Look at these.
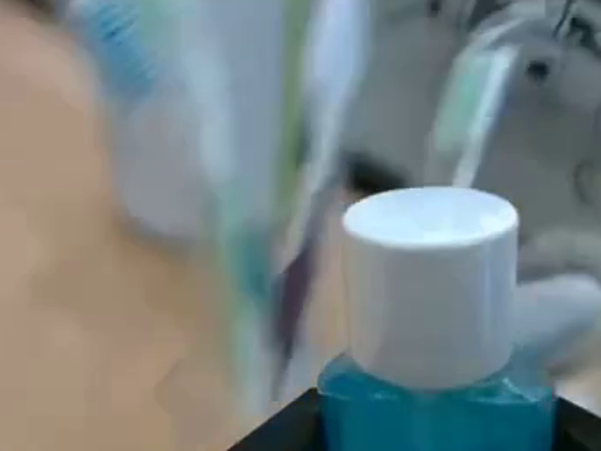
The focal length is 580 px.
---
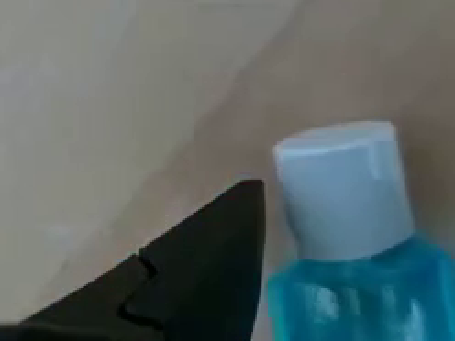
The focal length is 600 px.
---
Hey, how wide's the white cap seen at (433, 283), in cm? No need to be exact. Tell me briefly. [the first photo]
Probably around 2 cm.
